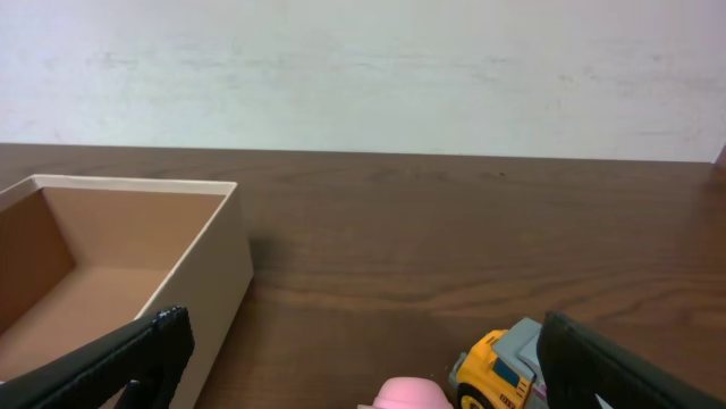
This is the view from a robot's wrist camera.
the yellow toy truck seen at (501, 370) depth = 211 millimeters.
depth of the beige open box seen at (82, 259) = 360 millimeters.
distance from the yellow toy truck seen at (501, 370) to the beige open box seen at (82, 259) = 389 millimeters.
